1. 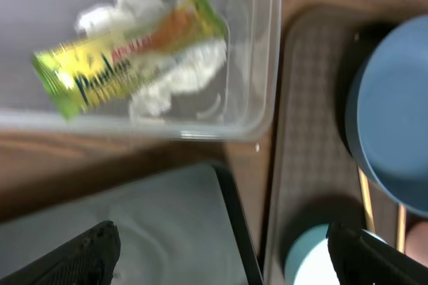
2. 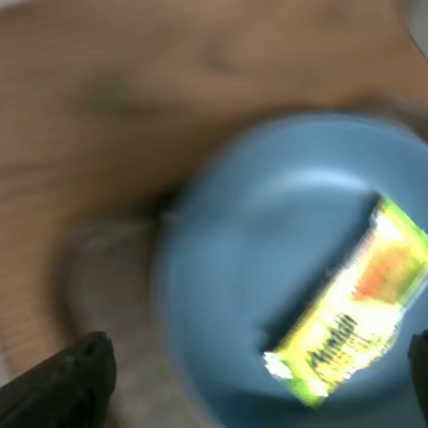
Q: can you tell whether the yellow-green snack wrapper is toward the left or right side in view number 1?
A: left
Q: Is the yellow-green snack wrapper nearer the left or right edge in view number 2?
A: right
